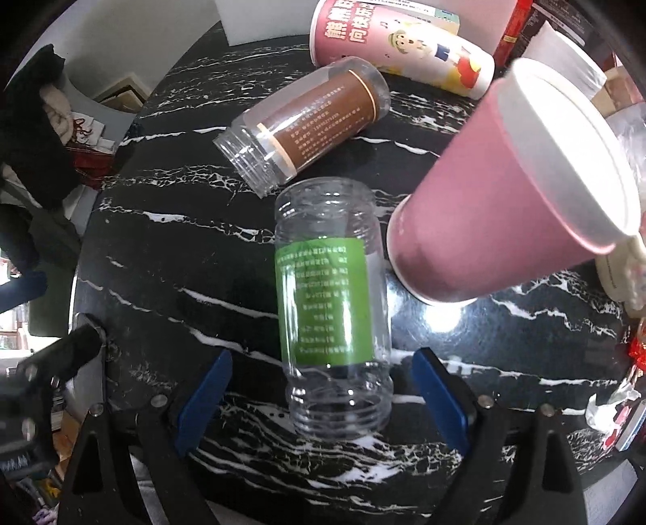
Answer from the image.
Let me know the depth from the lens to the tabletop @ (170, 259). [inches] About 7.2 inches.
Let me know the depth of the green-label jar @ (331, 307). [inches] About 4.2 inches.
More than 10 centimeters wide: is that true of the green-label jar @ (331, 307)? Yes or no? No.
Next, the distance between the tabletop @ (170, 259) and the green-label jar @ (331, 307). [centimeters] About 15.7 centimeters.
